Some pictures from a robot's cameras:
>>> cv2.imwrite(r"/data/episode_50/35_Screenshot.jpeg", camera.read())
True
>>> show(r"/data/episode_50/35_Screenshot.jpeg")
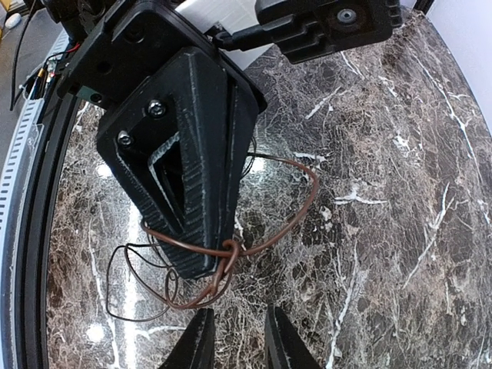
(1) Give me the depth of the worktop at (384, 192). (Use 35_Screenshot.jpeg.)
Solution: around 28.9 centimetres
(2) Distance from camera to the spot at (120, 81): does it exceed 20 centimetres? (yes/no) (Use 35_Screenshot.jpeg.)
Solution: no
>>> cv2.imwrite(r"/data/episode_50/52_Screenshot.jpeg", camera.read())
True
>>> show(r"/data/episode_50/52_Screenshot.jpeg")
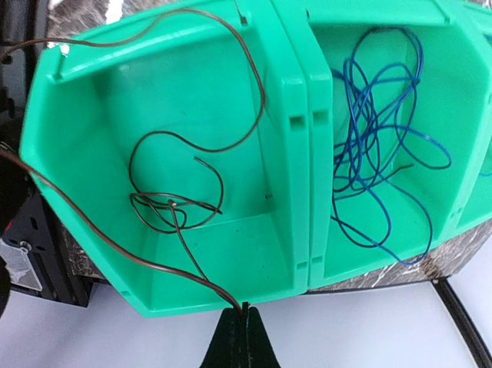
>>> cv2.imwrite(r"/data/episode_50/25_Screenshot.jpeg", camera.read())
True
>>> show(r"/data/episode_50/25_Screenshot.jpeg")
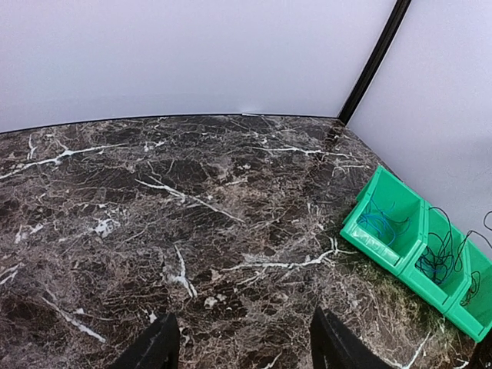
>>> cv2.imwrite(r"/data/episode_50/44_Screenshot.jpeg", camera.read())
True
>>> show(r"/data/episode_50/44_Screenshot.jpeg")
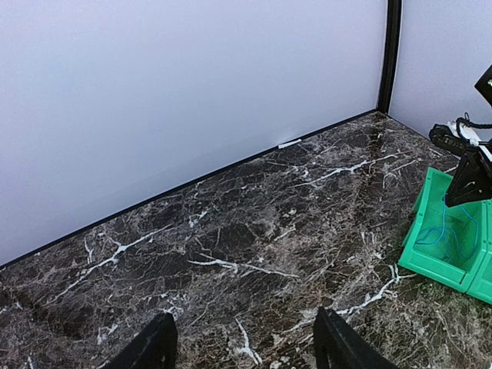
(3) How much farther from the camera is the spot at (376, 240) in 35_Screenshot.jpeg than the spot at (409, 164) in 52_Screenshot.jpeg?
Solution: 8.3 centimetres
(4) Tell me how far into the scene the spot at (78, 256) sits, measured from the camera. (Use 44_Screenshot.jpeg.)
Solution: around 42.1 centimetres
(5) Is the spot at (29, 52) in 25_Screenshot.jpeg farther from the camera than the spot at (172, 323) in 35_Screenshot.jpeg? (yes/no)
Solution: yes
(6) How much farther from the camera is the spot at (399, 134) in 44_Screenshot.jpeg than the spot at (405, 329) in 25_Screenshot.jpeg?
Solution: 29.1 centimetres
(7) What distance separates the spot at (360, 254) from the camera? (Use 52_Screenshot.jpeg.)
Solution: around 16.8 centimetres
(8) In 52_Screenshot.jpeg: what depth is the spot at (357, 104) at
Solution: around 16.8 centimetres
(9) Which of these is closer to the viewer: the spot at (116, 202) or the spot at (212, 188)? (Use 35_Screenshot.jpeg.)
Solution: the spot at (212, 188)
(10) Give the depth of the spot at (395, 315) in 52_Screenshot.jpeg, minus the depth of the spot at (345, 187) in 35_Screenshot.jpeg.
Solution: 11.0 centimetres
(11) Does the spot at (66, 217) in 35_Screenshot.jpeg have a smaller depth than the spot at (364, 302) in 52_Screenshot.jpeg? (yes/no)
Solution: yes
